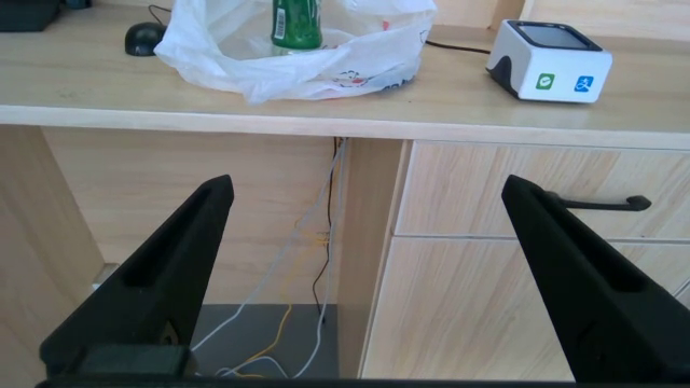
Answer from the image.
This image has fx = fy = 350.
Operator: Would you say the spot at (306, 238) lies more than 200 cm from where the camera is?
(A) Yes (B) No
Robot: (B)
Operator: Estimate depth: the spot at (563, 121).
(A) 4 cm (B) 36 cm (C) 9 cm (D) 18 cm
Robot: (B)
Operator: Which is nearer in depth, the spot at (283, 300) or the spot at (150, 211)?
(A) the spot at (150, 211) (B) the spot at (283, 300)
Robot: (A)
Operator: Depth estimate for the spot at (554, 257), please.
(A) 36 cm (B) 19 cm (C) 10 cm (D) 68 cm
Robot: (C)
